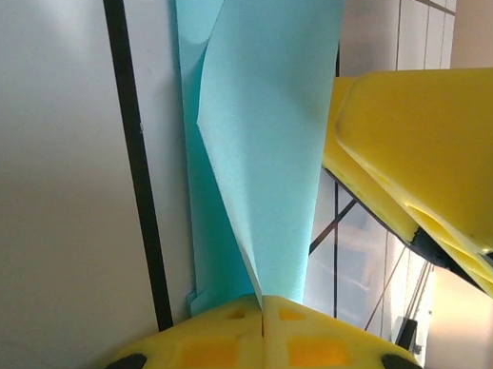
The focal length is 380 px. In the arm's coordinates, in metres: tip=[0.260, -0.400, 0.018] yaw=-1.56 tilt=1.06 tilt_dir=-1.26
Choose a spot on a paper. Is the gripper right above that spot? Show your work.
Paper: at (259, 9)
Where the gripper would land: (227, 305)
Offset right in the picture ≈ 0.002 m
Offset up in the picture ≈ 0.072 m
Picture right, in the arm's axes = (cos(yaw), sin(yaw)) = (cos(-1.56), sin(-1.56)) = (0.011, -1.000)
Picture up, in the arm's axes = (-sin(yaw), cos(yaw)) = (1.000, 0.011)
Move = offset right × picture right + offset up × picture up = 0.002 × (0.011, -1.000) + 0.072 × (1.000, 0.011) = (0.072, -0.001) m
New position = tip + move = (0.260, -0.400) + (0.072, -0.001) = (0.332, -0.401) m
Length of the move = √(0.072² + (-0.001)²) = 0.072 m
Lined up (within 0.02 m)? 0.072 ≥ 0.02, so no
